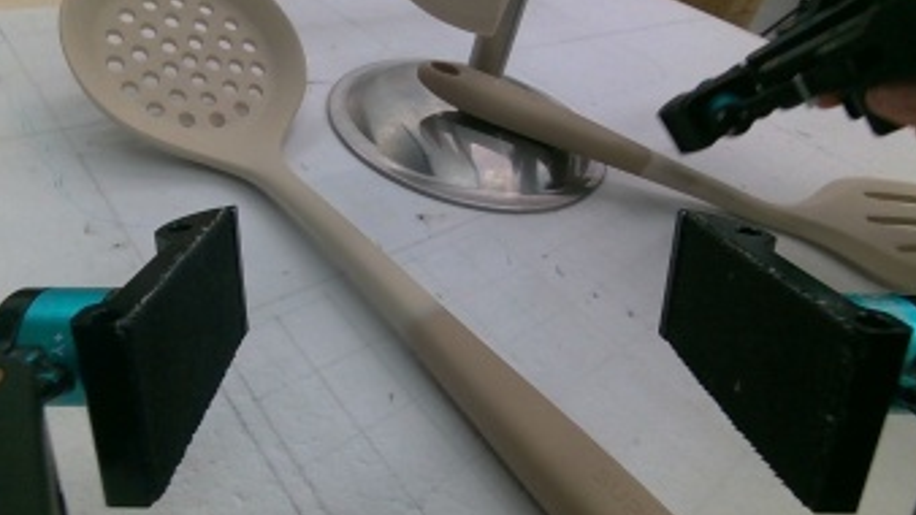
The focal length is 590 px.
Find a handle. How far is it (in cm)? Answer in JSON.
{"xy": [483, 96], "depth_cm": 28.2}
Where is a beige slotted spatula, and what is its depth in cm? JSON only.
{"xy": [177, 33], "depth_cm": 26.4}
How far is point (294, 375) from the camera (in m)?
0.18
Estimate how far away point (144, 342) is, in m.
0.07
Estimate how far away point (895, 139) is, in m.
0.42
